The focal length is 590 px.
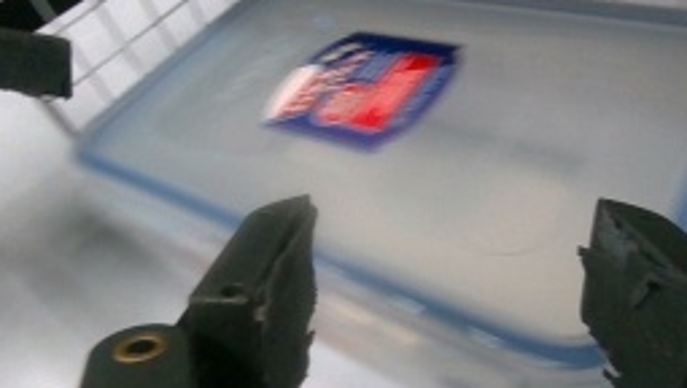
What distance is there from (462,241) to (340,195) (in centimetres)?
6.0

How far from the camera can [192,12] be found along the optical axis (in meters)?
0.45

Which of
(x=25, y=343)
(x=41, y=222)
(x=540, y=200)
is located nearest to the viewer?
(x=540, y=200)

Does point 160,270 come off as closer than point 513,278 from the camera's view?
No

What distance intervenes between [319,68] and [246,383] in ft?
0.87

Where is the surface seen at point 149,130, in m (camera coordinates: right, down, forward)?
(-0.104, -0.034, 0.327)

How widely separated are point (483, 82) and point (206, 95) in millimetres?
154

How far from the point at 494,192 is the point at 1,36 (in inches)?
7.89

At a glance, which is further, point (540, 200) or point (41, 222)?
point (41, 222)

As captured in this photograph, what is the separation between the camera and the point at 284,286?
80 mm

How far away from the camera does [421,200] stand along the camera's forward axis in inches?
9.38

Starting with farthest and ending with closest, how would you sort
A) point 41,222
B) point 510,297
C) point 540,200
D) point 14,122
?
point 14,122 → point 41,222 → point 540,200 → point 510,297

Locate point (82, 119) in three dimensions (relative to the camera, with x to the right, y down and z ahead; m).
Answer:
(-0.164, -0.046, 0.385)

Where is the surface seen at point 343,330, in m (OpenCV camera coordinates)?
(0.000, 0.052, 0.222)

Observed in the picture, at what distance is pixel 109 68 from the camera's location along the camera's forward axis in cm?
42.4

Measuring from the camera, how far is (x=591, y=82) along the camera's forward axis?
255 millimetres

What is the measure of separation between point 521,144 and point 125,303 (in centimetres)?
18.6

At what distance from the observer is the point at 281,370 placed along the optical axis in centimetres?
7.7

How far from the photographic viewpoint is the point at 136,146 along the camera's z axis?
12.63 inches

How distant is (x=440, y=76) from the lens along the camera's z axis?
28.7cm

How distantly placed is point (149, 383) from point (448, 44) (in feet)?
0.89

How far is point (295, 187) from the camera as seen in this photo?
265mm

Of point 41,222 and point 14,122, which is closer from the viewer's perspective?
point 41,222
